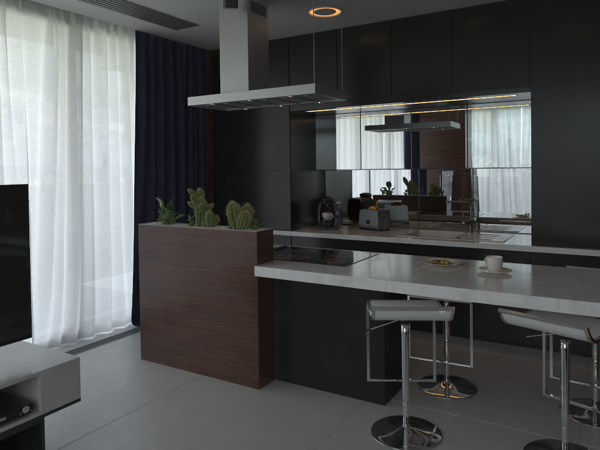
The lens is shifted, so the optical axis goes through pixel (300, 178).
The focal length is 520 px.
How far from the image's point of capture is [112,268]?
173 inches

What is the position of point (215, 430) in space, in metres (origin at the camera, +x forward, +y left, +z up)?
(2.66, 0.43, -1.30)

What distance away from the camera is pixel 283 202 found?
4.84 meters

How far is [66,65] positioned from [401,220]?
3201mm

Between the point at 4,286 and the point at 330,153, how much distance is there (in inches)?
131

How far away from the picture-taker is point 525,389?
122 inches

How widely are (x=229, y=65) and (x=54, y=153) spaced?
1.48 m

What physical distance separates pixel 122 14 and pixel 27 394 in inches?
112

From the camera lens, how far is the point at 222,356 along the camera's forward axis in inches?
130

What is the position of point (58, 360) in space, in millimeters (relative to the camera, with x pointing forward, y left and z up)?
(2303, 1073, -809)

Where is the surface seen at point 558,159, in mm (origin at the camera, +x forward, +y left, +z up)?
(3631, -1815, 138)

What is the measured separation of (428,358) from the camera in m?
3.01

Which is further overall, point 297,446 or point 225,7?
point 225,7

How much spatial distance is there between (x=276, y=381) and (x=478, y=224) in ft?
7.68

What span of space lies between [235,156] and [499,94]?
2.50 m

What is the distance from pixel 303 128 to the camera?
499 cm

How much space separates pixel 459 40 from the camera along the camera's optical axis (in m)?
3.97

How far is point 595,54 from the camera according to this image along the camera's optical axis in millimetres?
3499

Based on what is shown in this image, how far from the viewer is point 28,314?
2354mm

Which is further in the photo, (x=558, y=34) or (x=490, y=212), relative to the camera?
(x=490, y=212)

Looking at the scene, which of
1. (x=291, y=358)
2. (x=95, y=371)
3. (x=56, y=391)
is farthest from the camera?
(x=95, y=371)

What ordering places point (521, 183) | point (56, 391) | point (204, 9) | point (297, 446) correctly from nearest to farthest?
point (56, 391), point (297, 446), point (204, 9), point (521, 183)

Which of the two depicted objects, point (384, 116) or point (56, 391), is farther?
point (384, 116)
